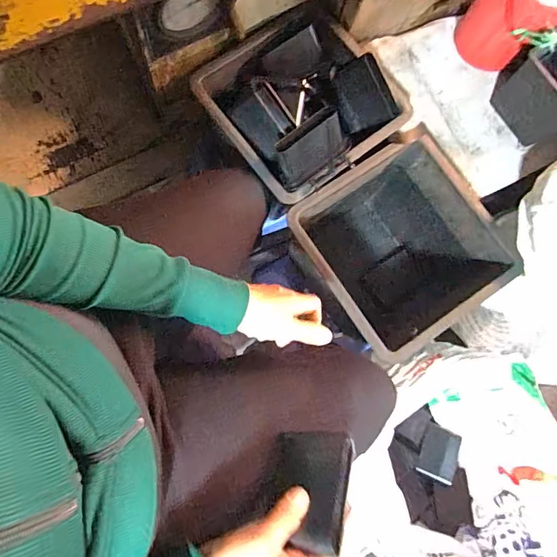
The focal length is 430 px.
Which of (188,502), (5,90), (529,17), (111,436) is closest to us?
(111,436)

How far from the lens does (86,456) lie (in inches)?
12.68

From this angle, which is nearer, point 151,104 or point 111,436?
point 111,436

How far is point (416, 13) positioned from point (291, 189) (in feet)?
1.363

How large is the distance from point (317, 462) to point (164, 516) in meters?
0.157

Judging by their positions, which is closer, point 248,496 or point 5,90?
point 248,496

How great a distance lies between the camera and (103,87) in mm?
749

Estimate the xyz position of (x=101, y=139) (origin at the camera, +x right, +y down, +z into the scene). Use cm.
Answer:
(-35.2, -27.6, 80.0)

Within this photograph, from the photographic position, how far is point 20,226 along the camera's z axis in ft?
1.086

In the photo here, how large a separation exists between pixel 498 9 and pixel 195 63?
0.474 metres

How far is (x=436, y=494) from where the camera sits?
95.3 centimetres

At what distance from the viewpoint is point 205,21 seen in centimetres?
58.3

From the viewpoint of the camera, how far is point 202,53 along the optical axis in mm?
658

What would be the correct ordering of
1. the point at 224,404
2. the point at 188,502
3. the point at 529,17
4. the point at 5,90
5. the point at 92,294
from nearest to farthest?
the point at 92,294
the point at 188,502
the point at 224,404
the point at 529,17
the point at 5,90

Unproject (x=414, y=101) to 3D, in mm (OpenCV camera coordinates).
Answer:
(229, -305, 737)

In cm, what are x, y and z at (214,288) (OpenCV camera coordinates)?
(-6.5, 0.9, 42.4)

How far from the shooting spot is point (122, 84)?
2.468 feet

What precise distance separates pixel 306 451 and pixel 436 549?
613 millimetres

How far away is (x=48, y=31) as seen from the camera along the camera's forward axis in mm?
334

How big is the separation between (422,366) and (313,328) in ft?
1.131

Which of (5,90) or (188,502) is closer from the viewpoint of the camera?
(188,502)

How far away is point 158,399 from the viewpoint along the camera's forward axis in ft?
1.473

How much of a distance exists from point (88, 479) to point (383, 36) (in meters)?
0.795
